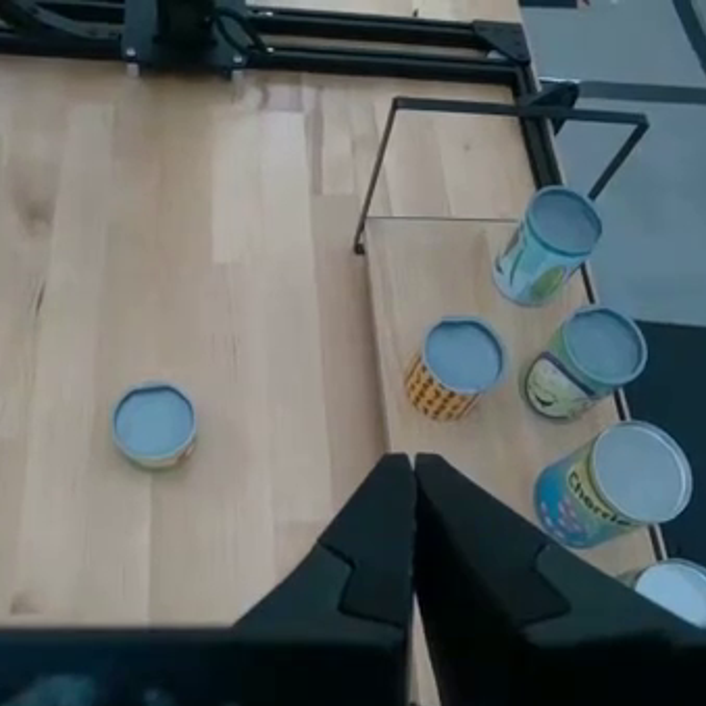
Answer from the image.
nearest pick (the silver lid at column 640, row 465, the teal can at column 557, row 236) ... The silver lid.
the teal can at column 557, row 236 width estimate ... 2.2 inches.
the silver lid at column 640, row 465 width estimate ... 2.6 inches.
physical length of the teal can at column 557, row 236 ... 4.0 inches.
